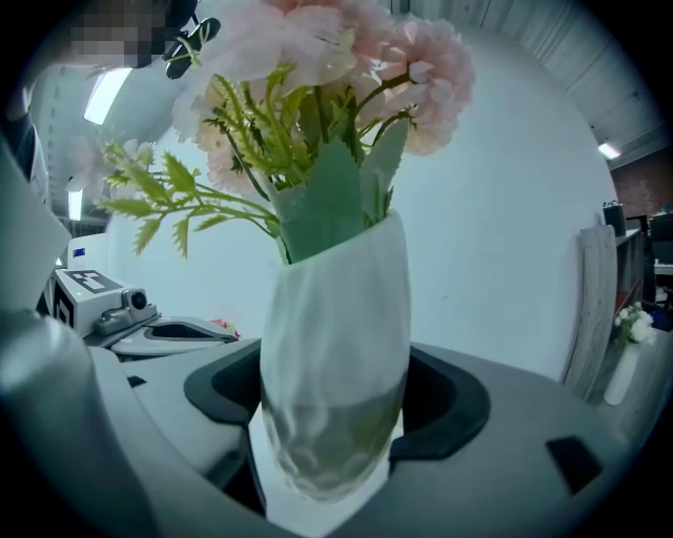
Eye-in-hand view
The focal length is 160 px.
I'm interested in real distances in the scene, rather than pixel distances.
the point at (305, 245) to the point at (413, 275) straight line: 12.2 inches
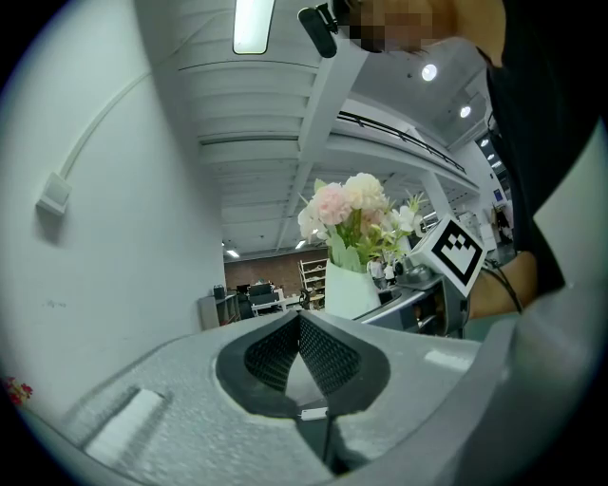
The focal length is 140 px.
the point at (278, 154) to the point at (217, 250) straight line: 53.7 inches
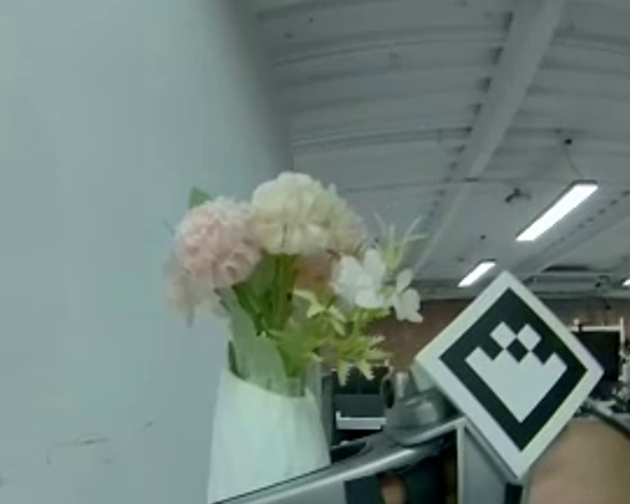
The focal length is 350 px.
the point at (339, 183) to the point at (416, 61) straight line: 48.4 inches
